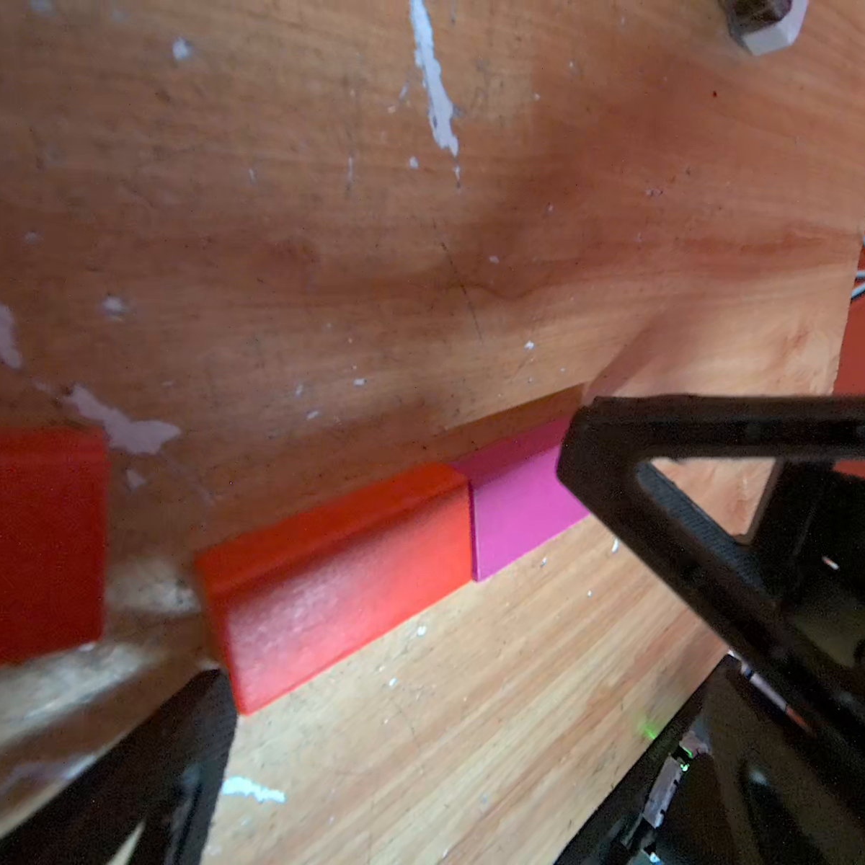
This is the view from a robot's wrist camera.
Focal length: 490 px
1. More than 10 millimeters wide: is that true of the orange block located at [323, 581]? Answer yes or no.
yes
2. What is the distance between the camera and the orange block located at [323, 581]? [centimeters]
10
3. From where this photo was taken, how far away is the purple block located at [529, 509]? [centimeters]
13
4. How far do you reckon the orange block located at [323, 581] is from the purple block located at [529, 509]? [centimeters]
6
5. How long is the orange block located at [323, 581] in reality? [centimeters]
6
